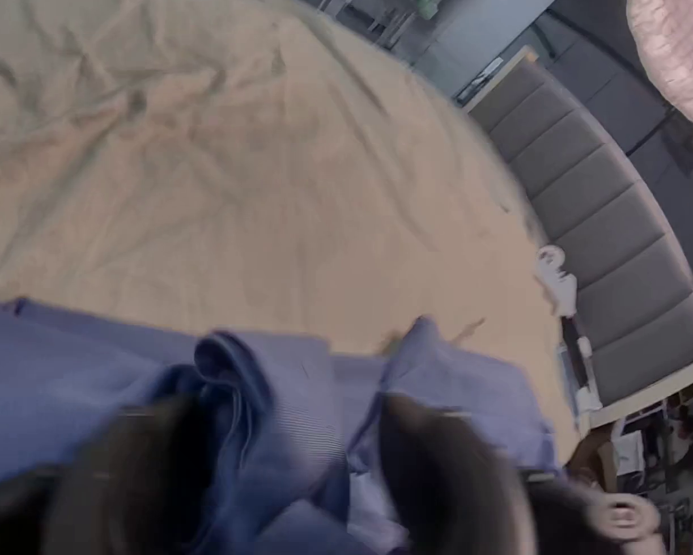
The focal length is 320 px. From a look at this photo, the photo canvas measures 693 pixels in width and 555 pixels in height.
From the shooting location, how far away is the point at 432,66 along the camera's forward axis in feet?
9.280

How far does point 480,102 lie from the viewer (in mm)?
1082

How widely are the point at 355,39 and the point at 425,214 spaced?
62.6cm

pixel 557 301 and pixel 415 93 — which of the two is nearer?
pixel 557 301

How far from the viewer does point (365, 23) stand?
12.771 ft

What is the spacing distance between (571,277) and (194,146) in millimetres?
846

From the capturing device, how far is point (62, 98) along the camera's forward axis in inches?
5.14

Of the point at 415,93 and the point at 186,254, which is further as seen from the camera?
the point at 415,93

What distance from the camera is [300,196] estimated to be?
238 mm

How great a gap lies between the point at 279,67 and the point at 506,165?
0.894m

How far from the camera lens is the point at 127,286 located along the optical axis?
4.99 inches

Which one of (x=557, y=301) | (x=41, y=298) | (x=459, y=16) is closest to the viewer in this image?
(x=41, y=298)

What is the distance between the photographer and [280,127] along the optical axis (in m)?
0.264

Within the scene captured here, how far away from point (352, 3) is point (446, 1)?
7.654 feet

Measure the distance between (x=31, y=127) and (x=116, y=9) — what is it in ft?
0.741

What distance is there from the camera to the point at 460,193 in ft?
1.641

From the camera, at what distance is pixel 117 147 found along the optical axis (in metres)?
0.149

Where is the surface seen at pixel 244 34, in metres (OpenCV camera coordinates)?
(-0.122, -0.320, 0.328)

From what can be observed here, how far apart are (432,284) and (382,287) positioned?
0.248 feet

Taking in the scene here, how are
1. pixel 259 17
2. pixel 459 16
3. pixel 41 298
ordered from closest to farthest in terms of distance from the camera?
pixel 41 298, pixel 259 17, pixel 459 16

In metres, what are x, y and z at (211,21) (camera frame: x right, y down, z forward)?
(-0.158, -0.324, 0.296)

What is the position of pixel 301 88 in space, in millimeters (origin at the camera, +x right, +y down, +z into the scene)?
(-46, -220, 333)
